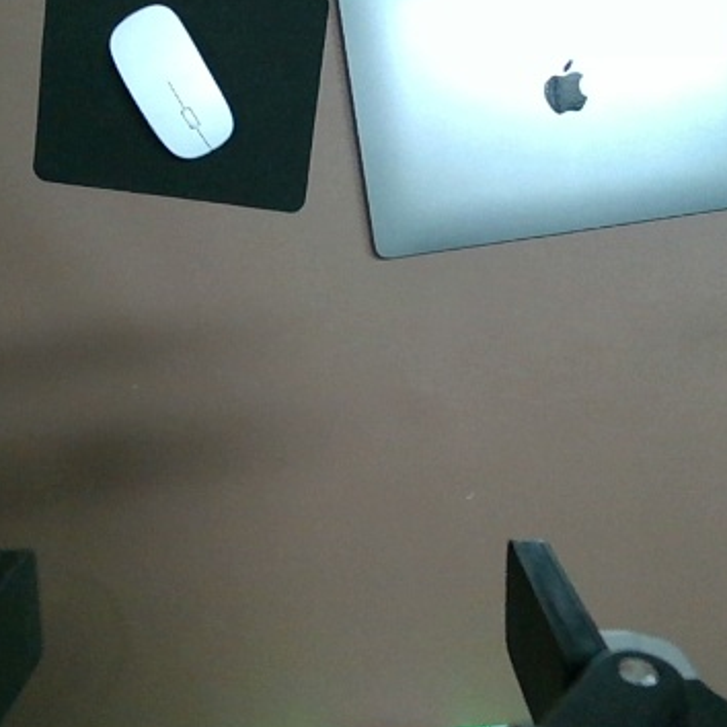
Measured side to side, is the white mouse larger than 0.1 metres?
no
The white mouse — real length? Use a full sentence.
Lengthwise, the white mouse comes in at around 0.111 metres.
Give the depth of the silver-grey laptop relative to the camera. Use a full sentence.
The range from the camera to the silver-grey laptop is 0.578 metres.
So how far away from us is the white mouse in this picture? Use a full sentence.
The distance between the lens and the white mouse is 0.570 metres.
